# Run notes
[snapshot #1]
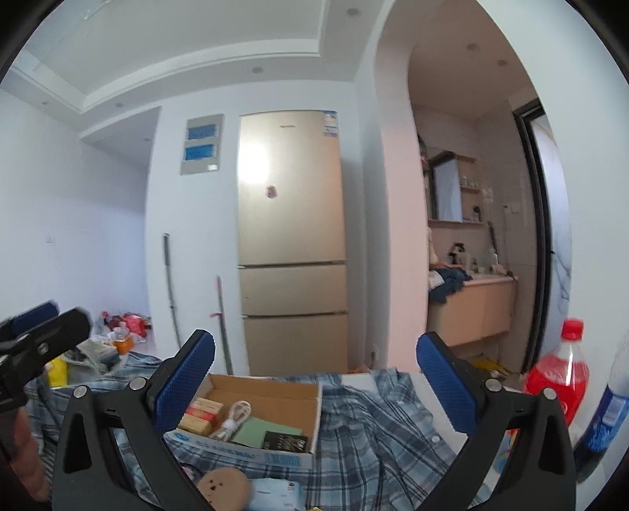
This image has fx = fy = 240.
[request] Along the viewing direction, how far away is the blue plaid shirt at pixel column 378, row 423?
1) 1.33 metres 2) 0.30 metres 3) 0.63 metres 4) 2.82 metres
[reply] 2
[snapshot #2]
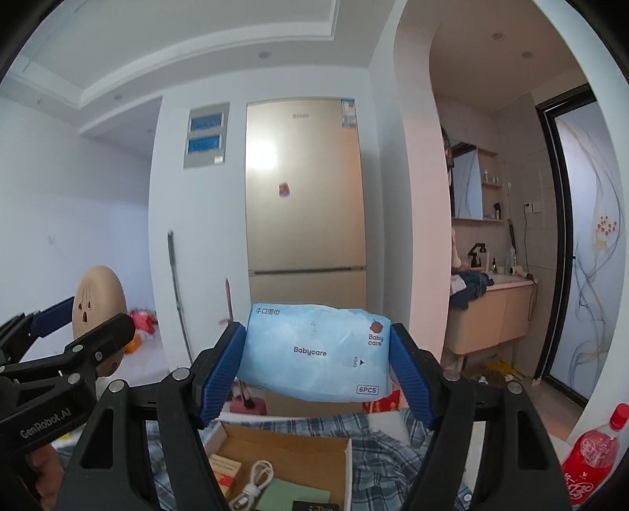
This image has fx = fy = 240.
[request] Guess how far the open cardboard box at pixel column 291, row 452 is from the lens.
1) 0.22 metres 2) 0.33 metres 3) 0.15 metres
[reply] 2
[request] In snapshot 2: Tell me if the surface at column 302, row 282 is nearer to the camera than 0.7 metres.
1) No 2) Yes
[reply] 1
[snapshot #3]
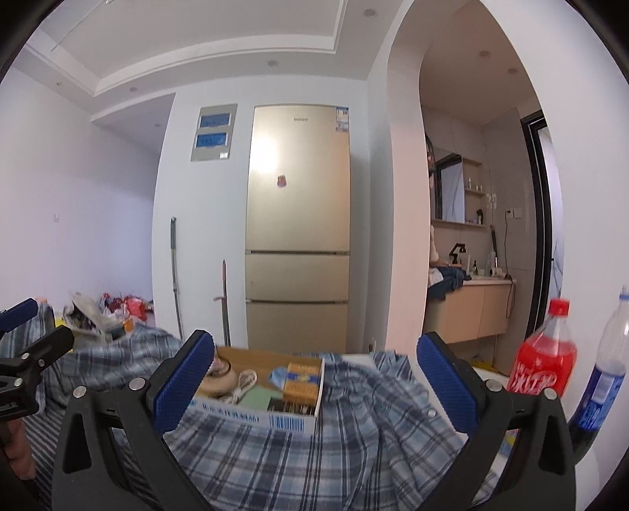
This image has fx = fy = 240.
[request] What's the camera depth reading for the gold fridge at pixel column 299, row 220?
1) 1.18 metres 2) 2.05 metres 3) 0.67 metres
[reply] 1
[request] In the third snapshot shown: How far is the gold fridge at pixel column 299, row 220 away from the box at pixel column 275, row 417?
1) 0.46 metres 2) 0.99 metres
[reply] 2
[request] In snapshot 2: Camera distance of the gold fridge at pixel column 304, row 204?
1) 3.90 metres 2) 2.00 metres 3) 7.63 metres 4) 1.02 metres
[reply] 4
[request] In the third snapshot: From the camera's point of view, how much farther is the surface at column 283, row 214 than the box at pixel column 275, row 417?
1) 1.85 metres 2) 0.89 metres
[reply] 2
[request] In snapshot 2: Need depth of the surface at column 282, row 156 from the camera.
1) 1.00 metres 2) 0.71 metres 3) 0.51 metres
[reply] 1
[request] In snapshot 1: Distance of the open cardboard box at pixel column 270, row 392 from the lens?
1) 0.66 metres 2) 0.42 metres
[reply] 2
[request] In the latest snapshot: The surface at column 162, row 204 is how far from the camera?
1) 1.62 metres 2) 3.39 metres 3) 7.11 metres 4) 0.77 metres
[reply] 1
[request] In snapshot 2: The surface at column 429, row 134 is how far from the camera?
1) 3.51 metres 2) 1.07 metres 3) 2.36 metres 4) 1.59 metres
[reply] 2
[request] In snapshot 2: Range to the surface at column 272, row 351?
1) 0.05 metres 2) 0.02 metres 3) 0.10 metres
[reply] 3
